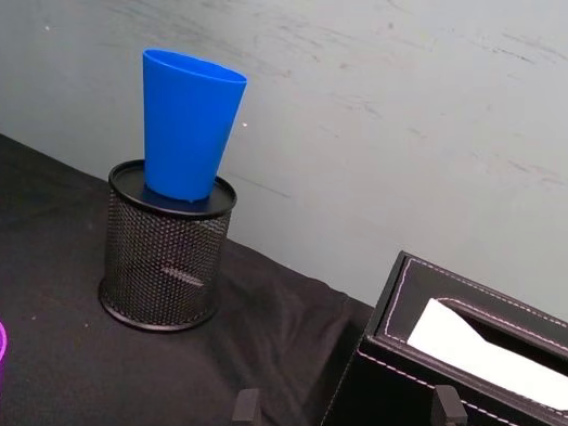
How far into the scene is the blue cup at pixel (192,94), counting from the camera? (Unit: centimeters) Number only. 24.0
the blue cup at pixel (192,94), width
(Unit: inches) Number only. 2.0
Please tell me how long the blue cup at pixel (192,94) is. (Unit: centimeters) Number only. 9.4
